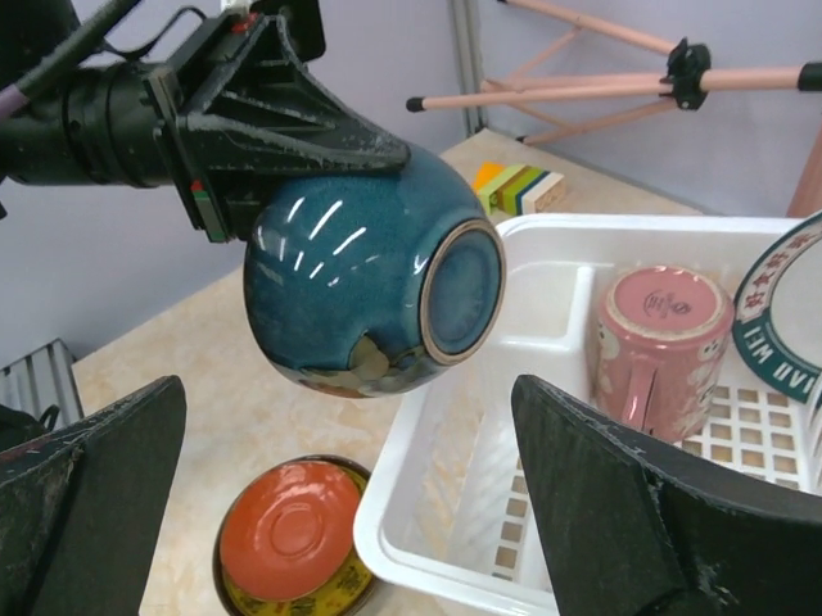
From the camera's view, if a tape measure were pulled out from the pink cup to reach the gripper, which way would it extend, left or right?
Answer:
Left.
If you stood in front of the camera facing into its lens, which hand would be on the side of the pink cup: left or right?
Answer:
Left.
